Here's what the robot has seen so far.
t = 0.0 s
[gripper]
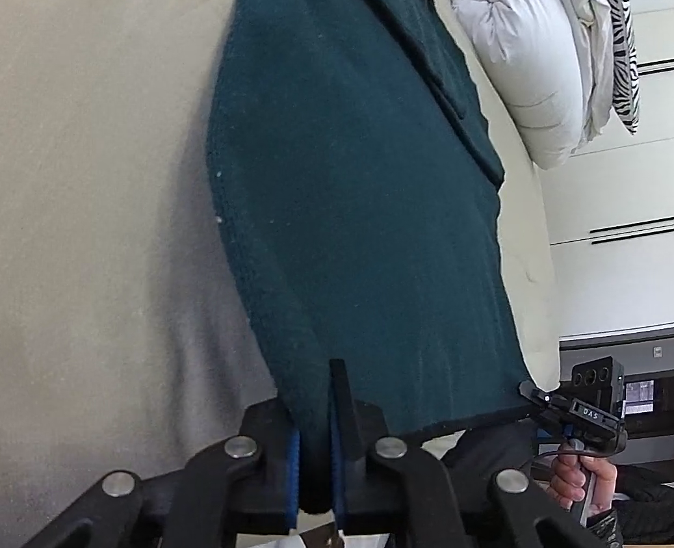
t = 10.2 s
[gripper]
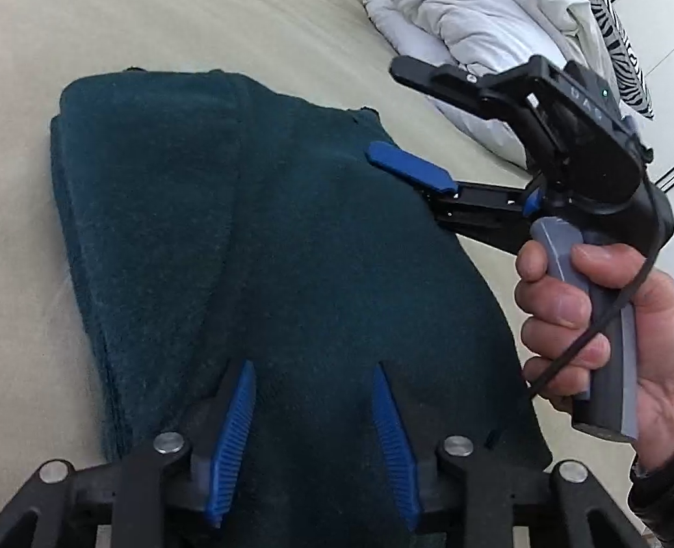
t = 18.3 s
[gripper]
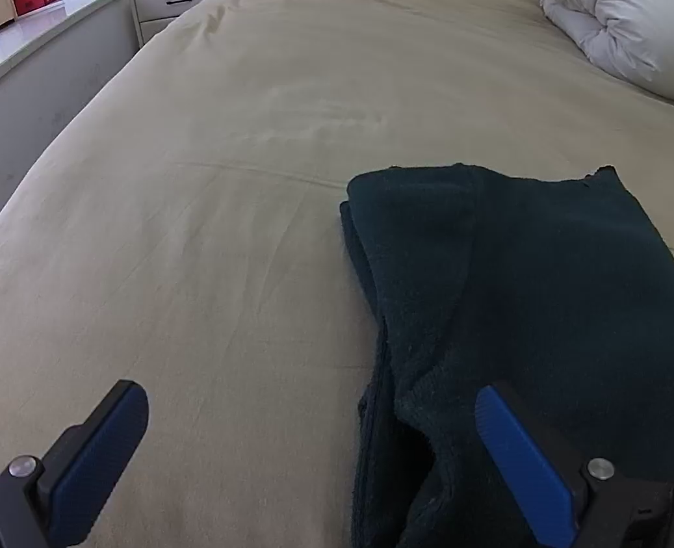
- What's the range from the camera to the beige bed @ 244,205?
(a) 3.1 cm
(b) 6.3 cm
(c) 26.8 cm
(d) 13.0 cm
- c
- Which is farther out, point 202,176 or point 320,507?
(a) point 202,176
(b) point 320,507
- a
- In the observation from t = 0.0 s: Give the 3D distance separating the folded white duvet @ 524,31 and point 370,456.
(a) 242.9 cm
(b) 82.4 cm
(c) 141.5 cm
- b
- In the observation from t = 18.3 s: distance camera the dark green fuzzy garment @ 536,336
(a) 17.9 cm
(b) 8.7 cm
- a
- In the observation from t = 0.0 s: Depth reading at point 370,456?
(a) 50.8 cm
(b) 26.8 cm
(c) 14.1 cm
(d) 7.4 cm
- d
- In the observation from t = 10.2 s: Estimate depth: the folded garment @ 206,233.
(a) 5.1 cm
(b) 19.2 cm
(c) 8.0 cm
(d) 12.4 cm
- d
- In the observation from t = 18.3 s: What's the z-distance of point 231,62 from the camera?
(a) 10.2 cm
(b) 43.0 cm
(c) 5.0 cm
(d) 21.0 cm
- b
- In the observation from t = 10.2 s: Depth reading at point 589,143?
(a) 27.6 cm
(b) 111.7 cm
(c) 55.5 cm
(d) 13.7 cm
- d
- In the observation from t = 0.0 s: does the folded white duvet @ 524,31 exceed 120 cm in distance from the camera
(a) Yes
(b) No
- b
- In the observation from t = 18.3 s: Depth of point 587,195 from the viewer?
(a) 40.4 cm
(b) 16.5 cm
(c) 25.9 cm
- c
